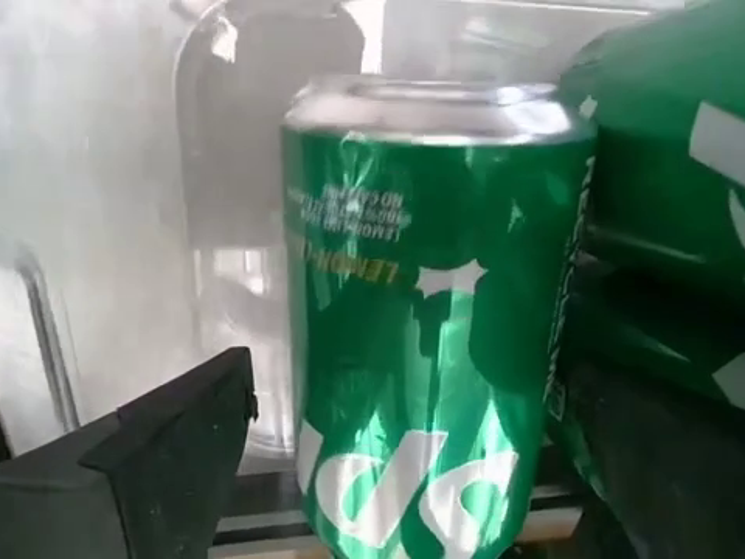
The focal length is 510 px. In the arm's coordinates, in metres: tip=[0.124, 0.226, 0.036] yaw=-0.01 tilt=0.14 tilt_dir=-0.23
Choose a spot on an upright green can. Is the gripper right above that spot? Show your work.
Upright green can: pixel (432, 312)
Going straight down, the gripper lands at: (420, 366)
Gap right in the image ≈ -0.005 m, after correcting for the viewing angle (in raw pixels, the point is right of the landing spot)
Gap up in the image ≈ 0.026 m
Image right, in the arm's axes = (cos(yaw), sin(yaw)) = (cos(-0.01), sin(-0.01)) = (1.000, -0.010)
Image up, in the arm's axes = (-sin(yaw), cos(yaw)) = (0.010, 1.000)
Move = gap right × image right + gap up × image up = -0.005 × (1.000, -0.010) + 0.026 × (0.010, 1.000) = (-0.005, 0.026) m
Target = tip + move = (0.124, 0.226) + (-0.005, 0.026) = (0.119, 0.252) m
Distance to move = √((-0.005)² + 0.026²) = 0.026 m
Lined up (within 0.02 m)? 0.026 ≥ 0.02, so no
